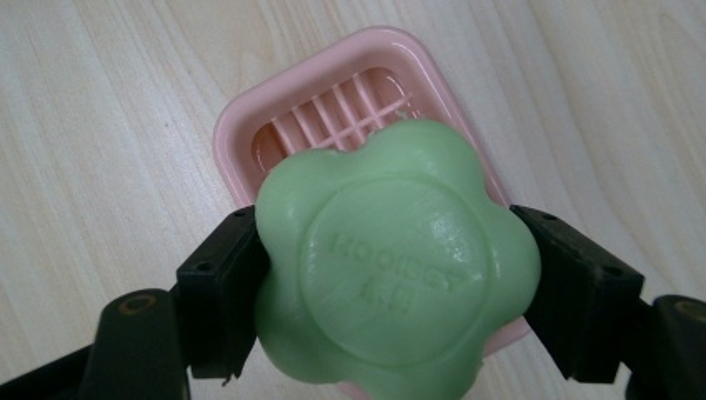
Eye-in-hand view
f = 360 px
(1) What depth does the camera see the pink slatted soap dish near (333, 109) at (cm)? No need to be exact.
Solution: 14 cm
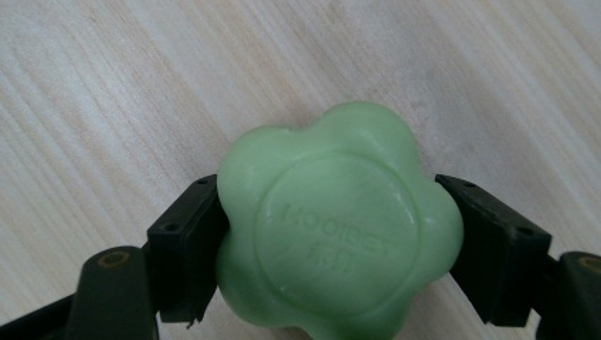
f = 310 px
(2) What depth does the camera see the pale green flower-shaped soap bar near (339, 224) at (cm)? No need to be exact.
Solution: 6 cm
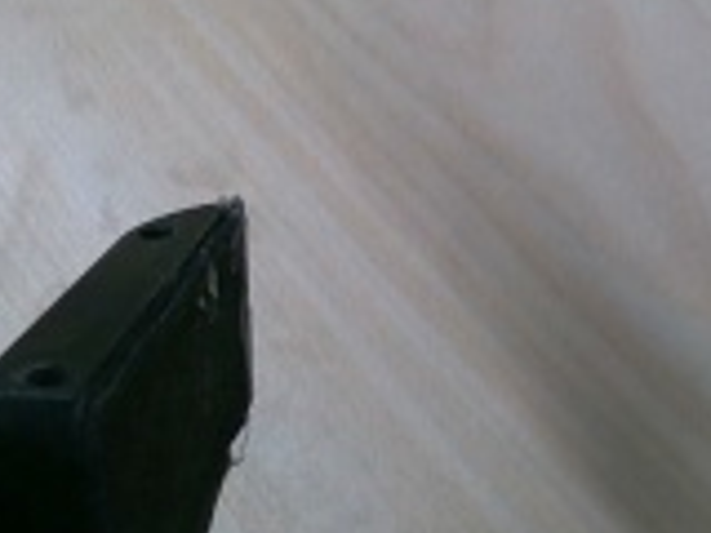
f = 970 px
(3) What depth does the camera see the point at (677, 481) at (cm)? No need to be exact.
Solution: 15 cm
